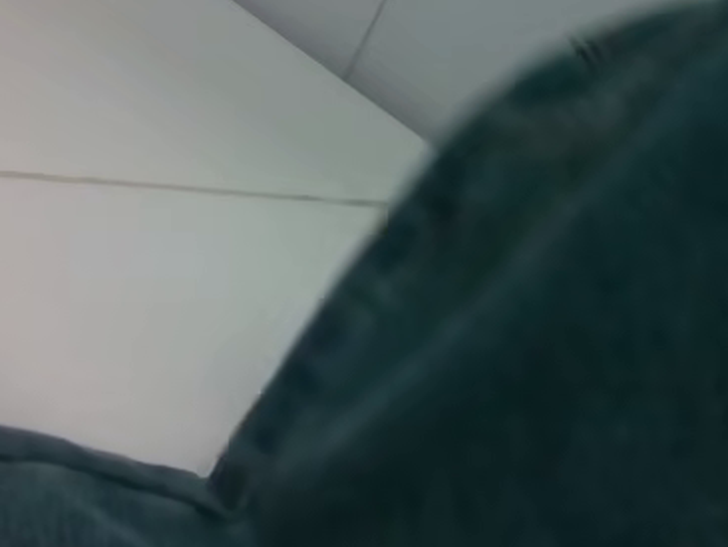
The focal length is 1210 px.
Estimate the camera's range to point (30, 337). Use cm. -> About 35.4 centimetres
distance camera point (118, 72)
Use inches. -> About 24.2 inches
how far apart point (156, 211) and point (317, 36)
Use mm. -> About 438 millimetres
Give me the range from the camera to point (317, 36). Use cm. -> About 88.7 centimetres
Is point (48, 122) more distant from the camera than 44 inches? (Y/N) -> N
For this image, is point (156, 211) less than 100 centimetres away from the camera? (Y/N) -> Y
